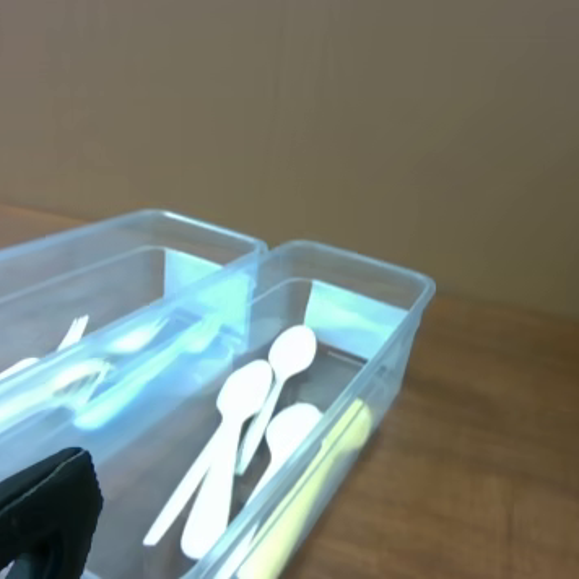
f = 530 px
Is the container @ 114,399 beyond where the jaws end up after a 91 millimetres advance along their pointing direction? Yes.
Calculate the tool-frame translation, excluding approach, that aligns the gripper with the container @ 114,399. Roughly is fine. Move the gripper 6 inches to the left and 5 inches down.
